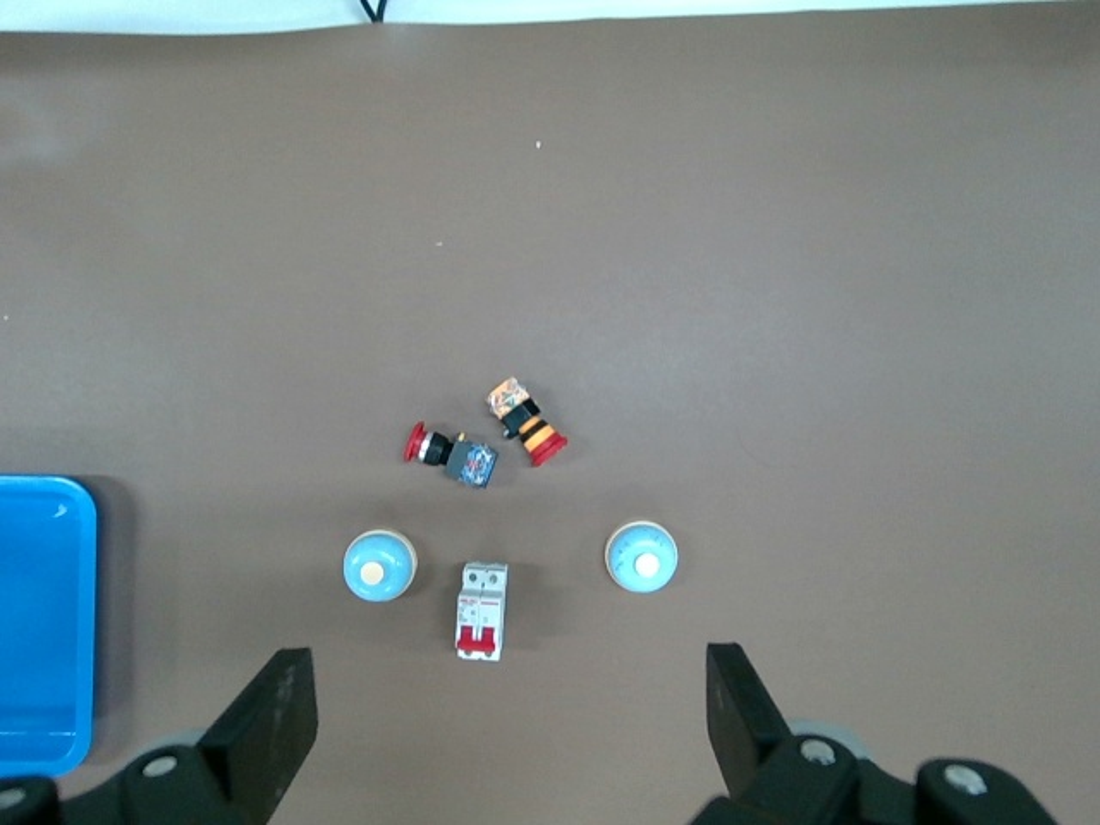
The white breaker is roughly 4 cm across.
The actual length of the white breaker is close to 8 cm.
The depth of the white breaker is 54 cm.
